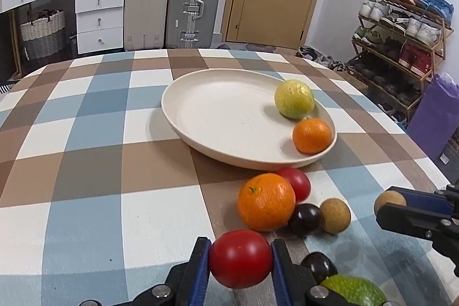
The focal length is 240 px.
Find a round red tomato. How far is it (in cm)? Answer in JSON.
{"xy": [241, 264], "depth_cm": 10.4}
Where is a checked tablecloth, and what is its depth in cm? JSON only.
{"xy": [88, 172], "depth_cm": 19.3}
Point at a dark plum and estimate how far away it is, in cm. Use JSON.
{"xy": [305, 218], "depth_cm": 17.3}
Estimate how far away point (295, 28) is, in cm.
242.9
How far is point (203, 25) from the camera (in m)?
1.550
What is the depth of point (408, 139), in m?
0.360
